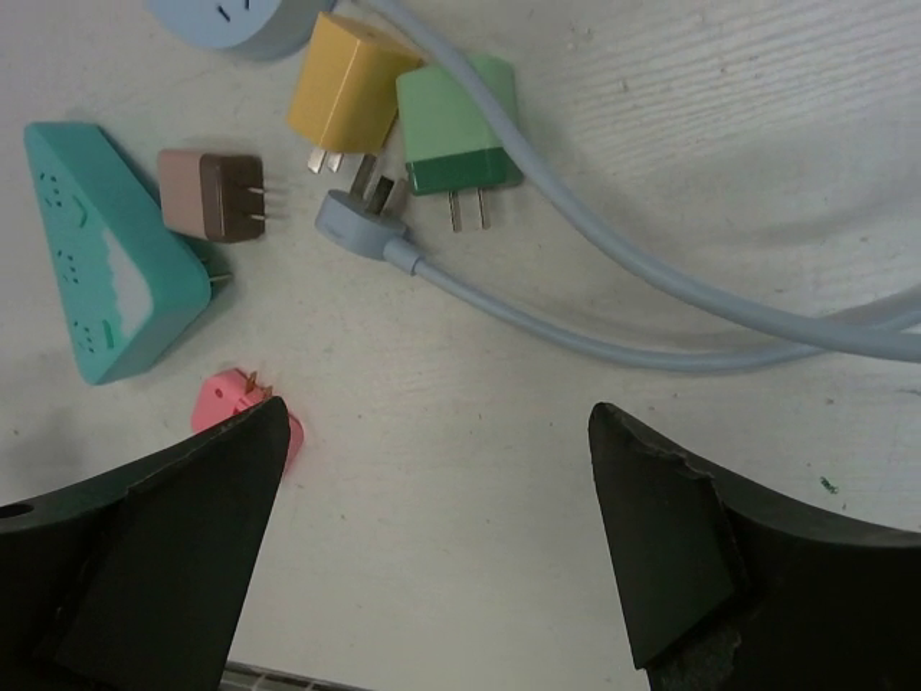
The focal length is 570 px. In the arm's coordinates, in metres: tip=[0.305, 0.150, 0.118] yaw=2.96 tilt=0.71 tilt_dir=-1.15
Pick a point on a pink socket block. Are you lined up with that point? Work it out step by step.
Pink socket block: at (232, 392)
Spot straight below the gripper: (553, 326)
Offset right in the picture ≈ -0.180 m
Offset up in the picture ≈ -0.057 m
Picture right, in the arm's axes = (cos(yaw), sin(yaw)) = (cos(2.96), sin(2.96)) = (-0.984, 0.181)
Picture up, in the arm's axes = (-sin(yaw), cos(yaw)) = (-0.181, -0.984)
Move = offset right · picture right + offset up · picture up = -0.180 · (-0.984, 0.181) + (-0.057) · (-0.181, -0.984) = (0.187, 0.024) m
Target = tip + move = (0.305, 0.150) + (0.187, 0.024) = (0.492, 0.174) m
Distance to move = √(0.187² + 0.024²) = 0.189 m
Lined up (within 0.02 m)? 0.189 ≥ 0.02, so no
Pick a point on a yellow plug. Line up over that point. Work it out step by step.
Yellow plug: at (343, 107)
Spot straight below the gripper: (553, 326)
Offset right in the picture ≈ -0.071 m
Offset up in the picture ≈ 0.084 m
Picture right, in the arm's axes = (cos(yaw), sin(yaw)) = (cos(2.96), sin(2.96)) = (-0.984, 0.181)
Picture up, in the arm's axes = (-sin(yaw), cos(yaw)) = (-0.181, -0.984)
Move = offset right · picture right + offset up · picture up = -0.071 · (-0.984, 0.181) + 0.084 · (-0.181, -0.984) = (0.055, -0.096) m
Target = tip + move = (0.305, 0.150) + (0.055, -0.096) = (0.360, 0.054) m
Distance to move = √(0.055² + (-0.096)²) = 0.111 m
Already lined up (within 0.02 m)? 0.111 ≥ 0.02, so no
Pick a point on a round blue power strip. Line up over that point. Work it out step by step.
Round blue power strip: at (264, 29)
Spot straight below the gripper: (553, 326)
Offset right in the picture ≈ -0.115 m
Offset up in the picture ≈ 0.115 m
Picture right, in the arm's axes = (cos(yaw), sin(yaw)) = (cos(2.96), sin(2.96)) = (-0.984, 0.181)
Picture up, in the arm's axes = (-sin(yaw), cos(yaw)) = (-0.181, -0.984)
Move = offset right · picture right + offset up · picture up = -0.115 · (-0.984, 0.181) + 0.115 · (-0.181, -0.984) = (0.092, -0.134) m
Target = tip + move = (0.305, 0.150) + (0.092, -0.134) = (0.397, 0.016) m
Distance to move = √(0.092² + (-0.134)²) = 0.163 m
Already lined up (within 0.02 m)? 0.163 ≥ 0.02, so no
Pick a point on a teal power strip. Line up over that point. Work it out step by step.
Teal power strip: at (133, 284)
Spot straight below the gripper: (553, 326)
Offset right in the picture ≈ -0.195 m
Offset up in the picture ≈ 0.009 m
Picture right, in the arm's axes = (cos(yaw), sin(yaw)) = (cos(2.96), sin(2.96)) = (-0.984, 0.181)
Picture up, in the arm's axes = (-sin(yaw), cos(yaw)) = (-0.181, -0.984)
Move = offset right · picture right + offset up · picture up = -0.195 · (-0.984, 0.181) + 0.009 · (-0.181, -0.984) = (0.190, -0.044) m
Target = tip + move = (0.305, 0.150) + (0.190, -0.044) = (0.495, 0.106) m
Distance to move = √(0.190² + (-0.044)²) = 0.195 m
Already lined up (within 0.02 m)? 0.195 ≥ 0.02, so no
